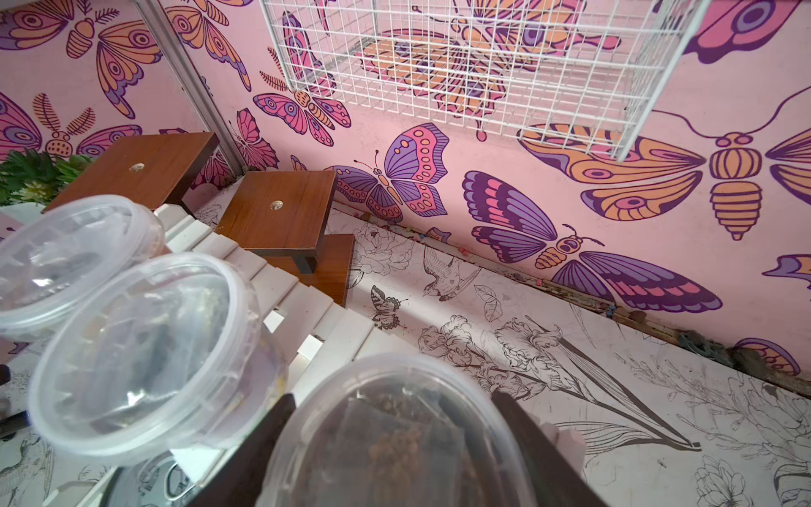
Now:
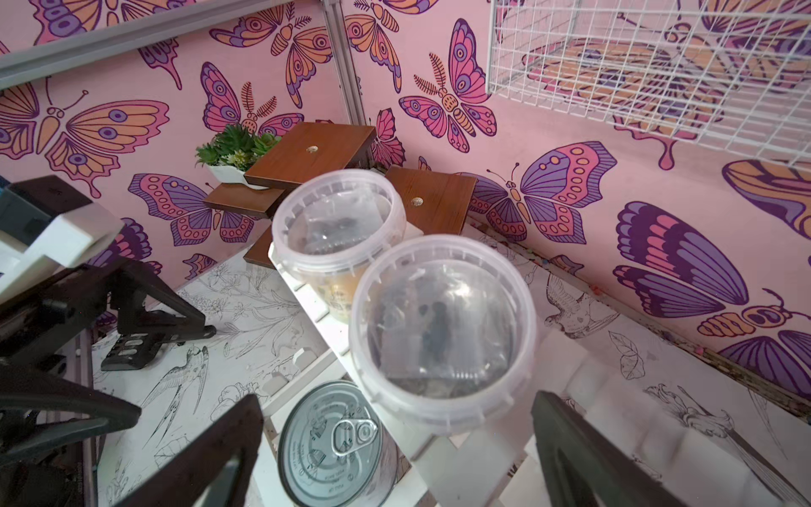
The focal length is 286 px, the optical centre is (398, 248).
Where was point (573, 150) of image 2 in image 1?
[415, 133]
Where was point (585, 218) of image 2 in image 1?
[440, 191]
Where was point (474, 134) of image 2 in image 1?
[333, 127]
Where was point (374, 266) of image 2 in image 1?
[83, 306]
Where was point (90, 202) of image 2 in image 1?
out of view
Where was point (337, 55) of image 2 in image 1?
[168, 53]
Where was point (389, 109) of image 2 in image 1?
[246, 109]
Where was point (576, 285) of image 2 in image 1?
[448, 251]
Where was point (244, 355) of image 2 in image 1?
hidden
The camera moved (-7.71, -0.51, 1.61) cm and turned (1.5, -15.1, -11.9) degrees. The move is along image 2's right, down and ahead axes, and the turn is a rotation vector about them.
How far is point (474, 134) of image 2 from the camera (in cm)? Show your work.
In image 1: (333, 127)
Lens distortion: small, but non-square pixels can throw off triangulation
Estimated depth ≈ 53.3 cm
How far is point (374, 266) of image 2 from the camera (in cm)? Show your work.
In image 1: (83, 306)
Lens distortion: small
Corrected for the turn = (83, 306) rotated by (-1.5, 15.1, 11.9) degrees = (209, 255)
Shift in x = 209 - 374 = -165 px
Pixels from centre = 209 - 398 = -189 px
Depth = (focal length · move right - pixels from centre · move ahead) / shift = (286 · (-7.71) - (-189) · 1.61) / (-165) = (-2205.06 - (-304.29)) / (-165) = -1900.77 / (-165) = 11.5 cm
